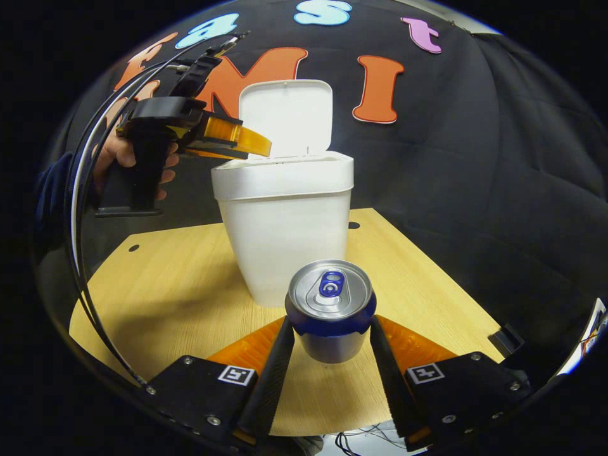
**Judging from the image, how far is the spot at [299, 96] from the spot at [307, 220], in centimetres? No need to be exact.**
28cm

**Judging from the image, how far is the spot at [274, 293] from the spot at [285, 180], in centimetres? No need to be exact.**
21cm

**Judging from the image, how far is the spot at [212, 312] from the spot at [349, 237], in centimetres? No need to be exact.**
41cm

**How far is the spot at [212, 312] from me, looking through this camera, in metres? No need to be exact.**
0.32m

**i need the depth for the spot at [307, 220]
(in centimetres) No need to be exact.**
25cm

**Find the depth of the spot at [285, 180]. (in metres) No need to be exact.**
0.22m

